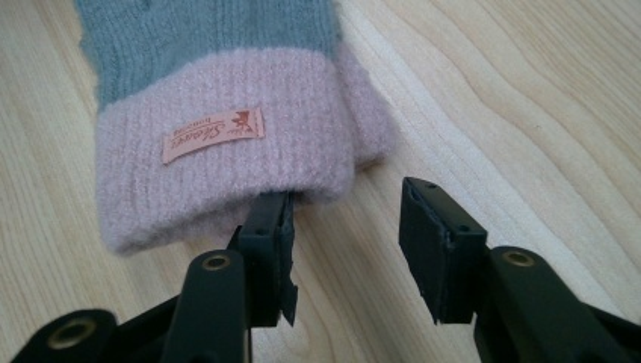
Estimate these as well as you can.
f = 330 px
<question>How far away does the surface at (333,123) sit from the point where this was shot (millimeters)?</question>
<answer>Around 113 mm.</answer>
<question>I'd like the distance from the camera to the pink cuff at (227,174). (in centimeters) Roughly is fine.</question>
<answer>About 10 cm from the camera.</answer>
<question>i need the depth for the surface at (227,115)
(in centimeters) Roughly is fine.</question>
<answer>It's about 11 cm away.</answer>
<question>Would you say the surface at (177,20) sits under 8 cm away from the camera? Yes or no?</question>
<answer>No.</answer>
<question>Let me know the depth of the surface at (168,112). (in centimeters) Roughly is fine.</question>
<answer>I'd estimate 11 cm.</answer>
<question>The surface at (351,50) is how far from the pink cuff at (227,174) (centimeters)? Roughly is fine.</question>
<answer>8 cm or so.</answer>
